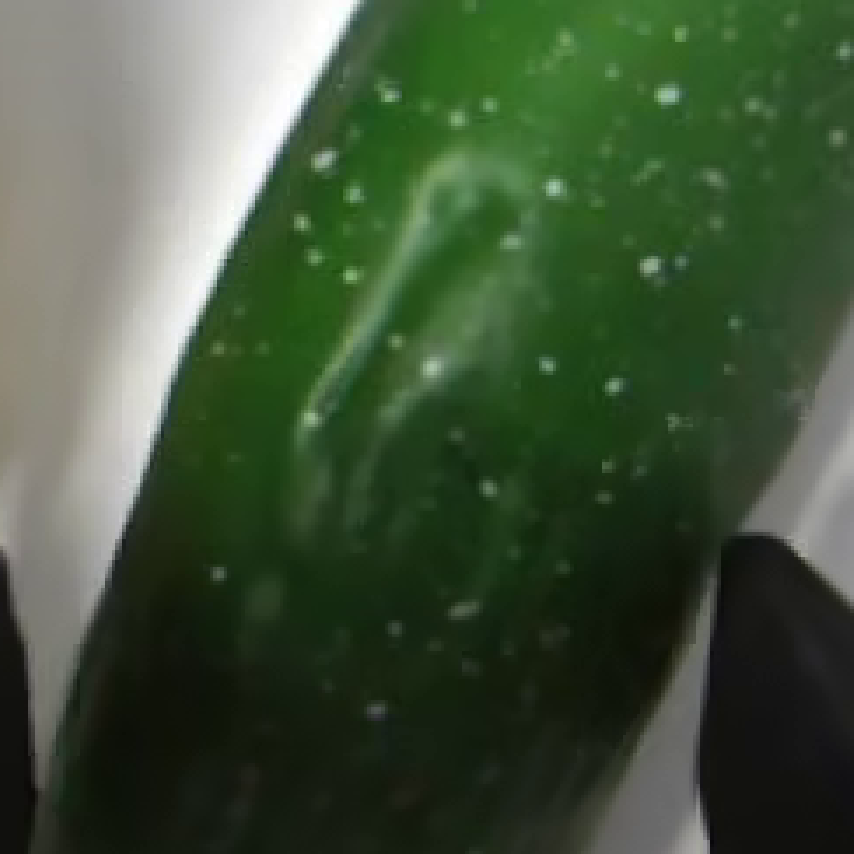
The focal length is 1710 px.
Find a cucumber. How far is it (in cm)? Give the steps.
Location: (537, 439)
Endpoints: (179, 361), (693, 616)
Apparent span = √((693 − 179)² + (616 − 361)²) = 574 px
True span ≈ 4.1 cm
Distance = focal length × true span ÷ apparent span = 1710 × 4.1 ÷ 574 = 12.2 cm
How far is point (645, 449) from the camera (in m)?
0.114
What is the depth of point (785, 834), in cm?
9.7
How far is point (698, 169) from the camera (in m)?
0.111
